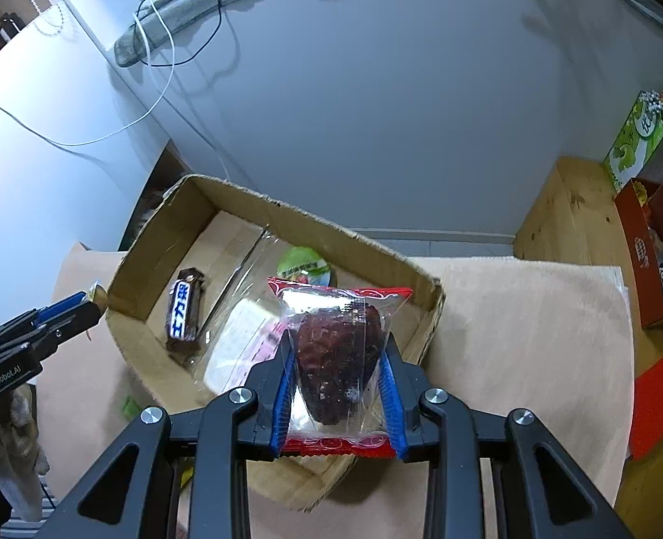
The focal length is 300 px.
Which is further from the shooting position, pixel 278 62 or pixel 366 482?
pixel 278 62

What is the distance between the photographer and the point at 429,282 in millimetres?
170

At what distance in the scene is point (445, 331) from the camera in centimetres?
21.1

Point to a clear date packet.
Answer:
(340, 360)

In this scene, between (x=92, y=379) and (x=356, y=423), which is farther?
(x=92, y=379)

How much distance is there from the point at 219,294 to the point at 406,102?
18.94 inches

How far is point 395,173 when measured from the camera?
2.285ft

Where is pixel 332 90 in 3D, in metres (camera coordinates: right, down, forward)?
(0.002, -0.342, 0.494)

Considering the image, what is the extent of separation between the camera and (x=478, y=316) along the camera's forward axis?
20.8 cm

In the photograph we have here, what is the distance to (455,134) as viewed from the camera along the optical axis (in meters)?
0.54

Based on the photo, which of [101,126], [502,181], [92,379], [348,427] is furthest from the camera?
[502,181]

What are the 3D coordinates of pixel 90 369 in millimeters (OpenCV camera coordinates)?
(-317, 133, 278)

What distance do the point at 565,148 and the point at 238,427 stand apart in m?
0.75

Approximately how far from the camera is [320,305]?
0.11m

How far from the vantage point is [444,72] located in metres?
0.41

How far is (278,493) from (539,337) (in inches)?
8.57

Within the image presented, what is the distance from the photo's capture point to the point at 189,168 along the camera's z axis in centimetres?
76.8

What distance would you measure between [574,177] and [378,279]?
0.61 metres
